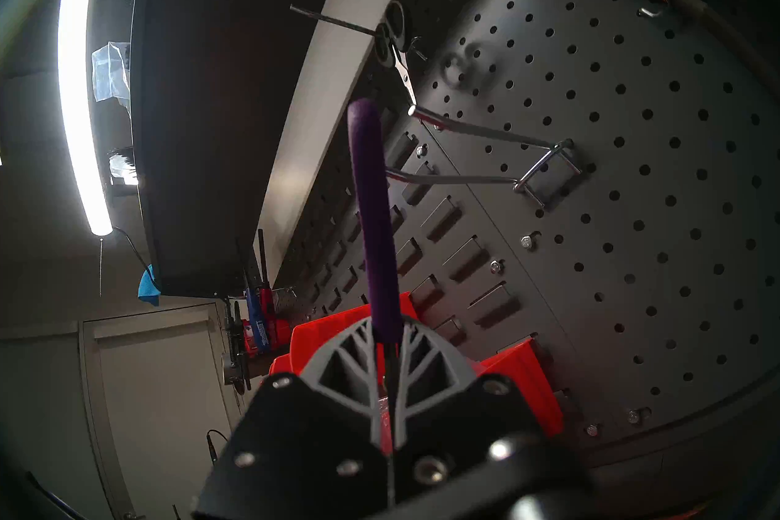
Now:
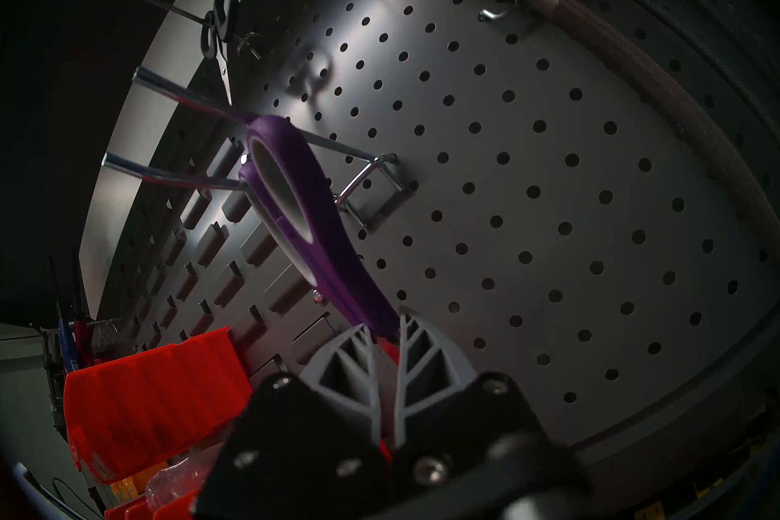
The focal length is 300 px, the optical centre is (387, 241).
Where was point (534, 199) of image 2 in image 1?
[702, 181]
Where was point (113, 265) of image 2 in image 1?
[293, 242]
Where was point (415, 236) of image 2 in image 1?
[593, 214]
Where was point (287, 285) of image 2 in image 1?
[466, 257]
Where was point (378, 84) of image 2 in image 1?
[549, 76]
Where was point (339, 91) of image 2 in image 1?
[510, 84]
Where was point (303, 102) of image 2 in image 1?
[474, 97]
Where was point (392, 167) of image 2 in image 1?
[570, 152]
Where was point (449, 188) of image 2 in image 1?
[626, 170]
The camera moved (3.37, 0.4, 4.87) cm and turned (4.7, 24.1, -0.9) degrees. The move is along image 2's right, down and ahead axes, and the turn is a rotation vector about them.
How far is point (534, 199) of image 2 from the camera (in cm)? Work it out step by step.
Match in image 1: (702, 181)
Lens distortion: too large to triangulate
Estimated depth ≈ 15.8 cm
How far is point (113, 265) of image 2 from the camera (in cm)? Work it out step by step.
Match in image 1: (293, 242)
Lens distortion: too large to triangulate
Estimated depth ≈ 47.3 cm
